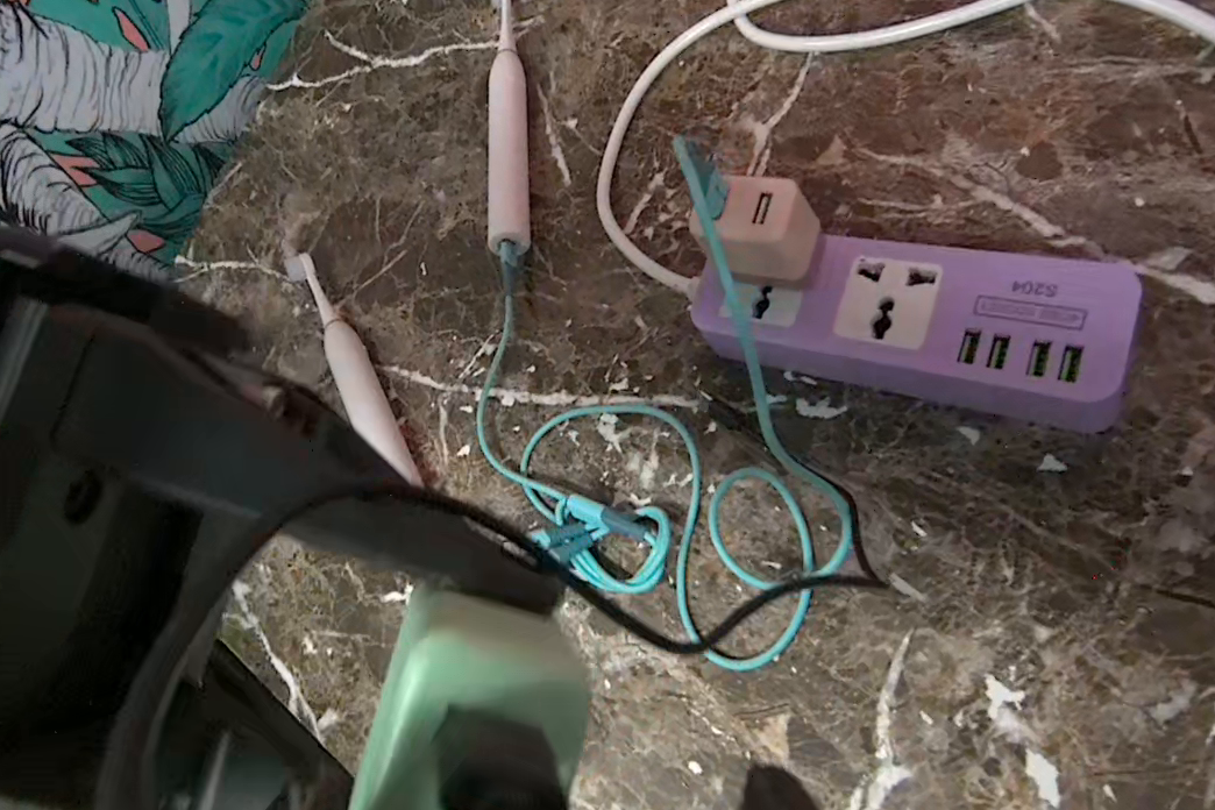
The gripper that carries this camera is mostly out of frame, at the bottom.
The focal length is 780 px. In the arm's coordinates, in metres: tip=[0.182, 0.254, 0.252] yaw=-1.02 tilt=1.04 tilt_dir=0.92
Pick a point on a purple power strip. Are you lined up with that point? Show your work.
Purple power strip: pixel (979, 329)
Where the gripper would land if it went straight down: (535, 803)
Gap right in the picture ≈ 0.062 m
Gap up in the picture ≈ 0.143 m
Picture right, in the arm's axes = (cos(yaw), sin(yaw)) = (cos(-1.02), sin(-1.02)) = (0.523, -0.852)
Picture up, in the arm's axes = (-sin(yaw), cos(yaw)) = (0.852, 0.523)
Move = gap right · picture right + gap up · picture up = 0.062 · (0.523, -0.852) + 0.143 · (0.852, 0.523) = (0.154, 0.022) m
New position = tip + move = (0.182, 0.254) + (0.154, 0.022) = (0.336, 0.276) m
Length of the move = √(0.154² + 0.022²) = 0.156 m
Lined up (within 0.02 m)? 0.156 ≥ 0.02, so no
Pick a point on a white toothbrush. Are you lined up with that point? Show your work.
White toothbrush: pixel (506, 83)
Where the gripper would land if it went straight down: (535, 803)
Gap right in the picture ≈ -0.152 m
Gap up in the picture ≈ 0.367 m
Picture right, in the arm's axes = (cos(yaw), sin(yaw)) = (cos(-1.02), sin(-1.02)) = (0.523, -0.852)
Picture up, in the arm's axes = (-sin(yaw), cos(yaw)) = (0.852, 0.523)
Move = gap right · picture right + gap up · picture up = -0.152 · (0.523, -0.852) + 0.367 · (0.852, 0.523) = (0.233, 0.321) m
New position = tip + move = (0.182, 0.254) + (0.233, 0.321) = (0.415, 0.575) m
Length of the move = √(0.233² + 0.321²) = 0.397 m
Lined up (within 0.02 m)? 0.397 ≥ 0.02, so no
